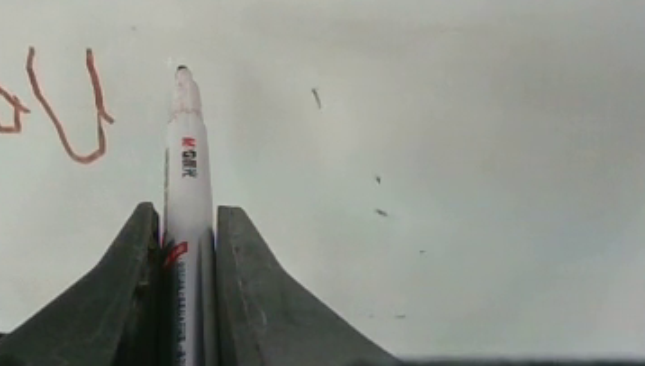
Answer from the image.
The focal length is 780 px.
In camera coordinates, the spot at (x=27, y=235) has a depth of 322 mm.
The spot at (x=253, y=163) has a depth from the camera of 273 mm.
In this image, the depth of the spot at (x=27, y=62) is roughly 274 mm.
